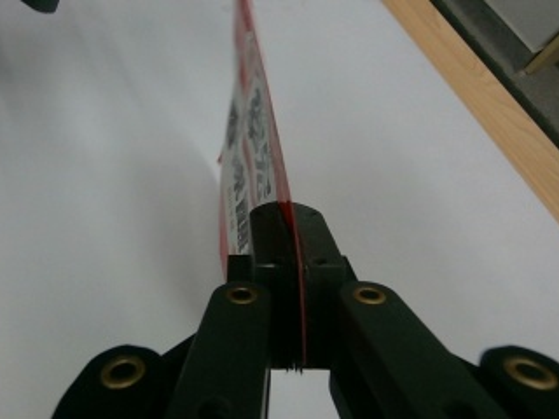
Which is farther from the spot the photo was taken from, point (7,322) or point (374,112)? Point (374,112) is further away.
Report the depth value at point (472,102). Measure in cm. Point (472,102) sits about 44.1 cm away.
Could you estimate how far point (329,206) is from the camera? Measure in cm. 33.6 cm or so.
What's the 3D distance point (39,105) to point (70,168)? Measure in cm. Looks like 7.5 cm.
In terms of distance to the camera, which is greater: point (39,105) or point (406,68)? Point (406,68) is farther.
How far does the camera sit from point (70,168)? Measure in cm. It's 30.8 cm away.
